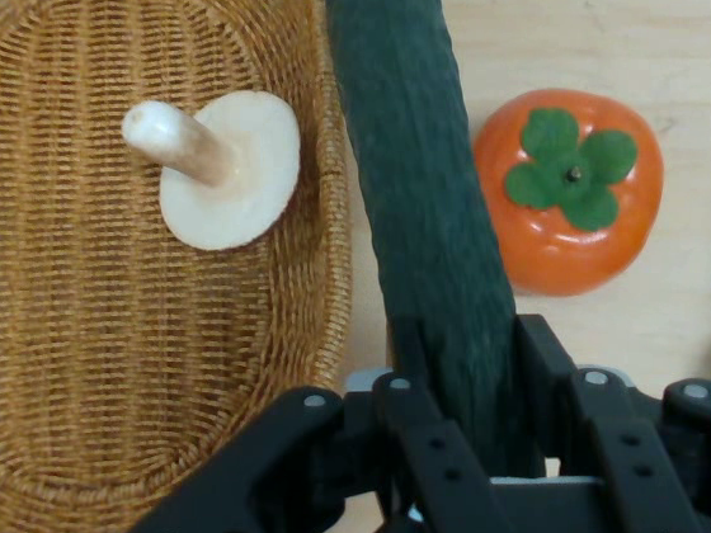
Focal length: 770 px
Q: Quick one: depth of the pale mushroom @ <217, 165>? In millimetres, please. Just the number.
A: 325
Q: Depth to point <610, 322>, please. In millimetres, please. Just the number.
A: 344
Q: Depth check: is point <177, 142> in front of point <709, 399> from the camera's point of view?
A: no
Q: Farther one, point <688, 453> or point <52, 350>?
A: point <52, 350>
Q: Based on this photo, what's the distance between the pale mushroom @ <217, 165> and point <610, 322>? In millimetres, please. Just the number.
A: 185
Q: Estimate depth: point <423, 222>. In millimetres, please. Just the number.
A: 188
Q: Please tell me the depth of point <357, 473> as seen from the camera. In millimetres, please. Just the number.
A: 143
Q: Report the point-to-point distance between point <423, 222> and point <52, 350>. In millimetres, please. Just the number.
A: 245
